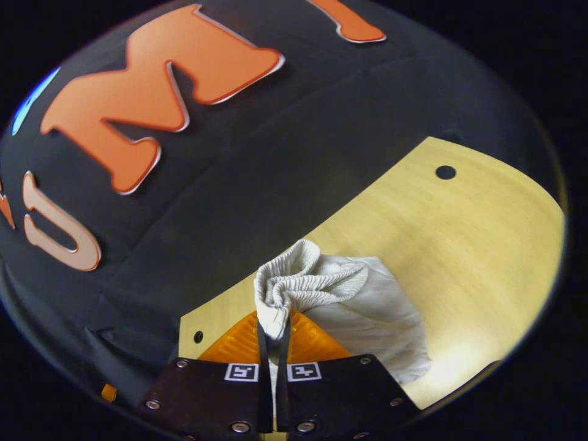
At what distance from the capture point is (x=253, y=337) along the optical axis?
0.089 meters

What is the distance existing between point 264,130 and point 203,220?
11.48 inches

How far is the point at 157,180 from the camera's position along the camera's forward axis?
357 millimetres

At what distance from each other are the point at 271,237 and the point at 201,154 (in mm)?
306

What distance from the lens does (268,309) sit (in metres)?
0.107

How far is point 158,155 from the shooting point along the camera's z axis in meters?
0.325

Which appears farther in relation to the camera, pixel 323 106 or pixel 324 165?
pixel 324 165

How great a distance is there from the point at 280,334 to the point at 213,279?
552 millimetres

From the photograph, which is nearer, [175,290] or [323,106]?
[323,106]

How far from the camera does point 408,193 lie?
445 millimetres

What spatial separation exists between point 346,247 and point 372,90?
463 mm

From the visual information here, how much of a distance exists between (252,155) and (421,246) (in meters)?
0.414

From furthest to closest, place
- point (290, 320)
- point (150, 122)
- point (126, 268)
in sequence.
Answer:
1. point (126, 268)
2. point (150, 122)
3. point (290, 320)

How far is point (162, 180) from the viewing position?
0.364m

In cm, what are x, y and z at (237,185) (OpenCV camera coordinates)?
(-12.8, -9.4, 43.5)

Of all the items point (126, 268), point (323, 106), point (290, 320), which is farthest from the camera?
point (126, 268)

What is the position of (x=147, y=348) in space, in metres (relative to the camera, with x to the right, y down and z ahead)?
(-0.675, 0.704, 0.544)

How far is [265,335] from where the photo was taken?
0.097 meters

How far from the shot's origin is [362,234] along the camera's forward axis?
1.476ft

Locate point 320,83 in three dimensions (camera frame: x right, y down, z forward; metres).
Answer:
(0.071, -0.344, 0.334)

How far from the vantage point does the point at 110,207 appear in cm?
33.8

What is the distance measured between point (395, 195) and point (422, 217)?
117mm
